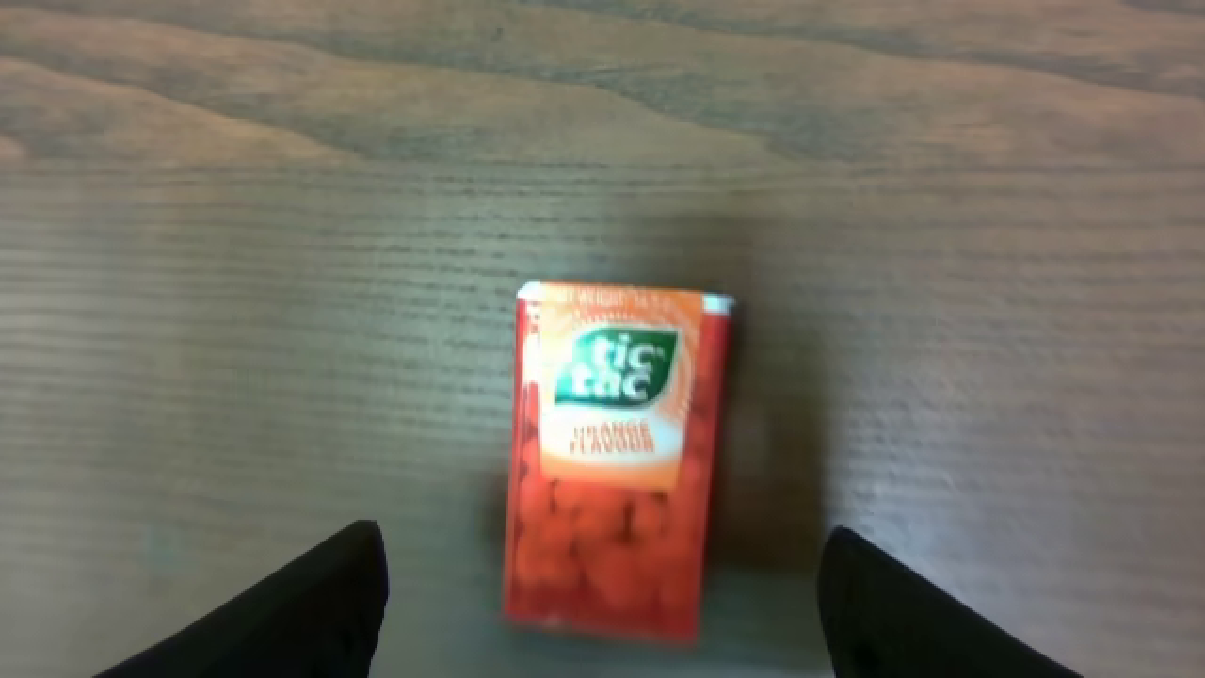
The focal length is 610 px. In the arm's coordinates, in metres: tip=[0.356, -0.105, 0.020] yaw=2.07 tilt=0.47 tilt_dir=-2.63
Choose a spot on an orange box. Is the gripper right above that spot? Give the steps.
Orange box: pixel (612, 462)
Going straight down, the gripper lands at: (596, 537)
Gap right in the picture ≈ 0.003 m
Gap up in the picture ≈ 0.014 m
Picture right, in the arm's axes = (cos(yaw), sin(yaw)) = (cos(2.07), sin(2.07)) = (-0.479, 0.878)
Picture up, in the arm's axes = (-sin(yaw), cos(yaw)) = (-0.878, -0.479)
Move = gap right * picture right + gap up * picture up = 0.003 * (-0.479, 0.878) + 0.014 * (-0.878, -0.479) = (-0.014, -0.004) m
New position = tip + move = (0.356, -0.105) + (-0.014, -0.004) = (0.342, -0.109) m
Length of the move = sqrt((-0.014)^2 + (-0.004)^2) = 0.015 m
Lined up (within 0.02 m)? 0.015 < 0.02, so yes
